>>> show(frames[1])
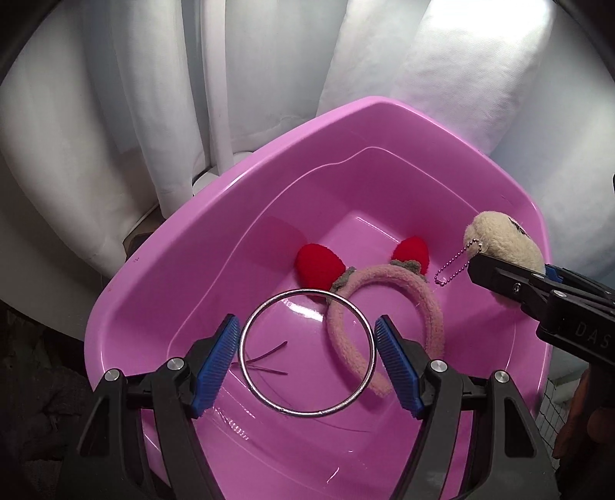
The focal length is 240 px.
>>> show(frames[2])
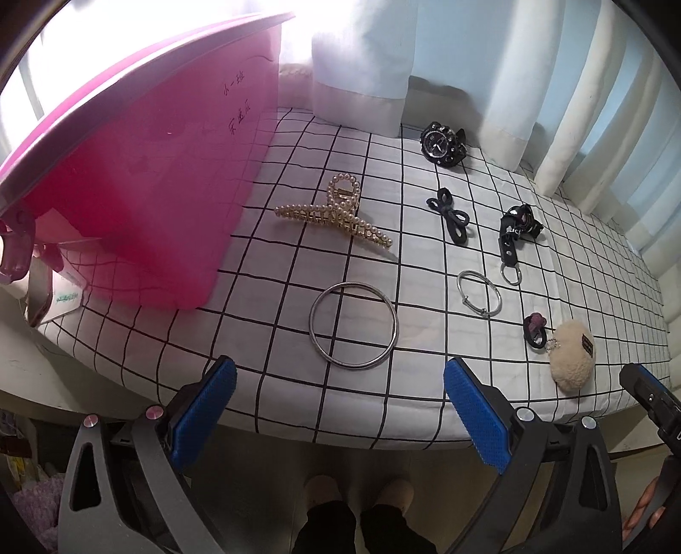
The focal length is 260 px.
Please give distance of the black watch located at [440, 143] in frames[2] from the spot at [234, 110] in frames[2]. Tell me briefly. Looks like 10.2 inches.
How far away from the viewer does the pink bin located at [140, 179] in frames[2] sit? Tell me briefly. Its depth is about 3.4 inches.
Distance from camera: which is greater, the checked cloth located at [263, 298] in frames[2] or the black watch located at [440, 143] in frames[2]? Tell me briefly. My answer is the black watch.
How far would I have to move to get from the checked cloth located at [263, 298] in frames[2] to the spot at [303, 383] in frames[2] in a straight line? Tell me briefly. Around 3.0 inches, point to point.
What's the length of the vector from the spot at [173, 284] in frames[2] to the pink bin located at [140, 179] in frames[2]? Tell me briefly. They're about 3.4 inches apart.
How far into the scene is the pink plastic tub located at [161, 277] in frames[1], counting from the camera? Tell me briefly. Maybe 4.1 inches.
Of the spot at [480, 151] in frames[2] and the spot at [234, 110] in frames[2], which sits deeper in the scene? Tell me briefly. The spot at [480, 151] in frames[2].
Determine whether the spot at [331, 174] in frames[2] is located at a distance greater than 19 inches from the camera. no
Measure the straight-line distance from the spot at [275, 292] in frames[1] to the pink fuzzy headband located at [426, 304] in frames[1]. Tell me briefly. They're about 7.4 inches apart.
